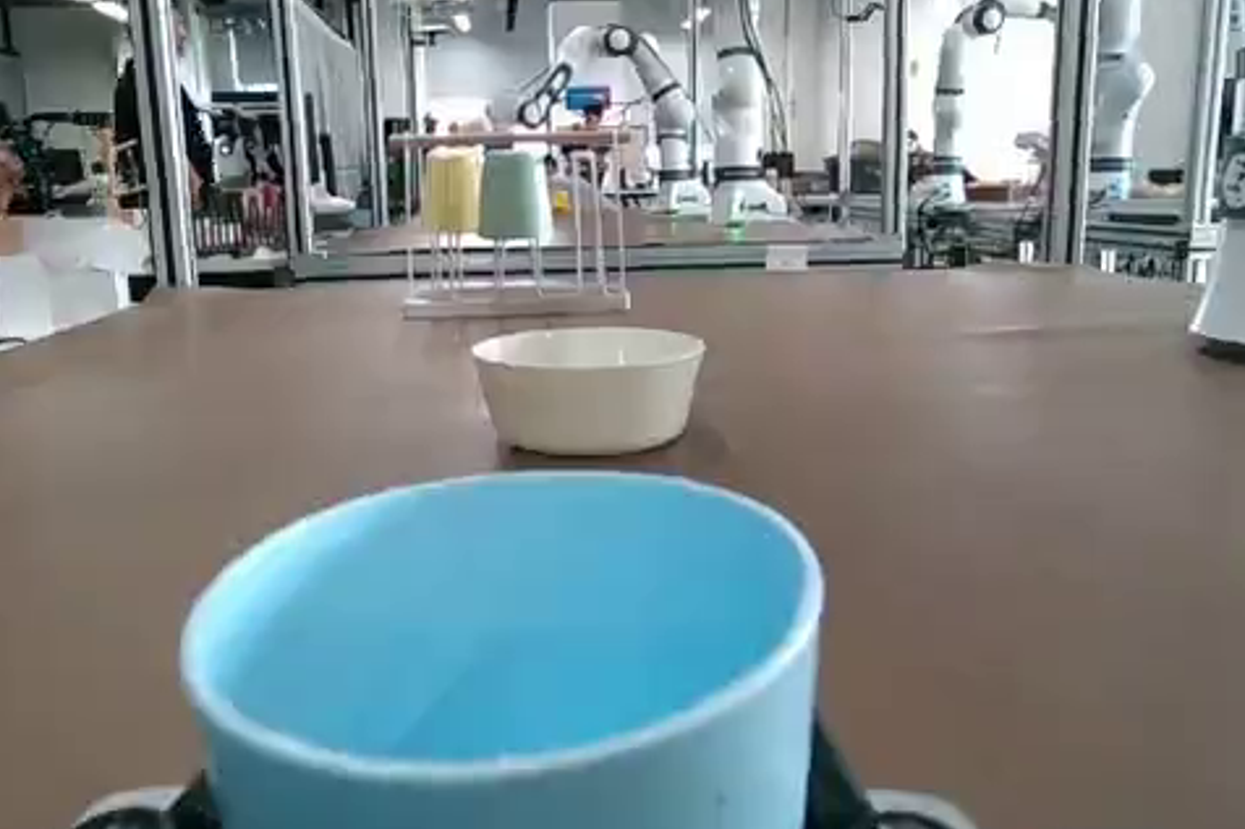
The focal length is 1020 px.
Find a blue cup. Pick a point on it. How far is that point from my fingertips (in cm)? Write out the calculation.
Where the fingertips would meet: at (549, 715), depth ~ 15.6 cm
Blue cup: at (503, 704), depth ~ 14.6 cm
Forward = object depth - fingertip depth = 14.6 - 15.6 = -1.0 cm
Right of the fingertips ~ -0.6 cm
Down from the fingertips ~ -0.5 cm
Total distance = sqrt(forward**2 + right**2 + down**2) = sqrt((-1.0)**2 + (-0.6)**2 + (-0.5)**2) = 1.3 cm
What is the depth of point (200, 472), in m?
0.48
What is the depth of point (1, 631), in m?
0.31
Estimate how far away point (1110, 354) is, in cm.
71.5
